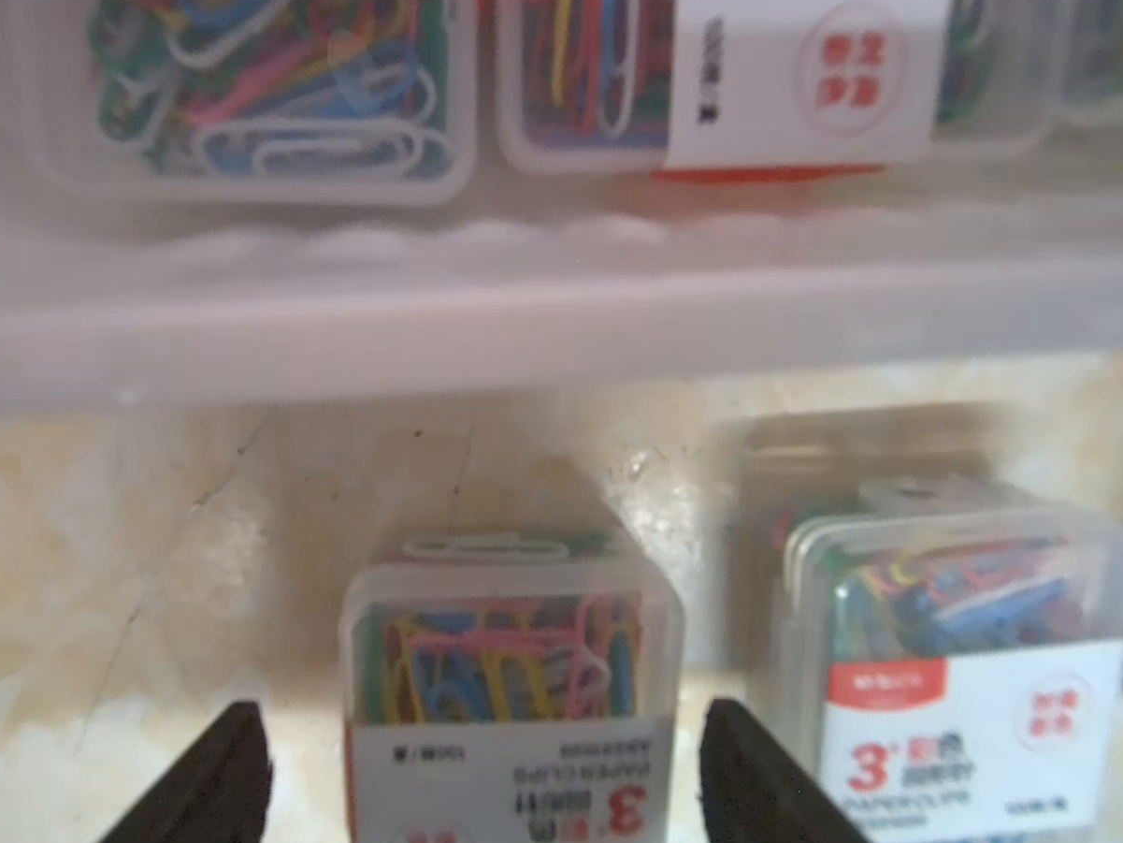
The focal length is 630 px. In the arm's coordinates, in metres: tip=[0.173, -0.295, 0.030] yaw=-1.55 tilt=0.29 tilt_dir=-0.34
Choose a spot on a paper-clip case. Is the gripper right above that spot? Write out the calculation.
Paper-clip case: at (514, 650)
Going straight down, the gripper lands at: (480, 734)
Error right in the picture ≈ 0.006 m
Error up in the picture ≈ 0.012 m
Picture right, in the arm's axes = (cos(yaw), sin(yaw)) = (cos(-1.55), sin(-1.55)) = (0.021, -1.000)
Picture up, in the arm's axes = (-sin(yaw), cos(yaw)) = (1.000, 0.021)
Move = error right × picture right + error up × picture up = 0.006 × (0.021, -1.000) + 0.012 × (1.000, 0.021) = (0.012, -0.006) m
New position = tip + move = (0.173, -0.295) + (0.012, -0.006) = (0.185, -0.301) m
Length of the move = √(0.012² + (-0.006)²) = 0.013 m
Lined up (within 0.02 m)? 0.013 < 0.02, so yes
